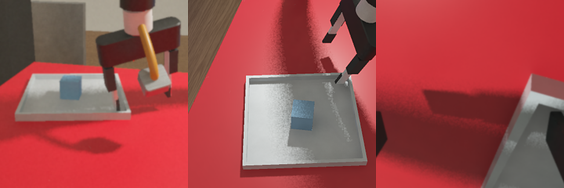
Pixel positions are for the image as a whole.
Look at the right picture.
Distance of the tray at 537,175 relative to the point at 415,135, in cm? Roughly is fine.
approx. 12 centimetres
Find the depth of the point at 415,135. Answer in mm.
approx. 198 millimetres
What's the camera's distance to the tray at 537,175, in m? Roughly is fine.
approx. 0.18 metres
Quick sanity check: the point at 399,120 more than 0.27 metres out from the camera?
no
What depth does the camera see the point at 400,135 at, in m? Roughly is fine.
approx. 0.21 metres
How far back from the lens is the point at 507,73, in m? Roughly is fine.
approx. 0.12 metres
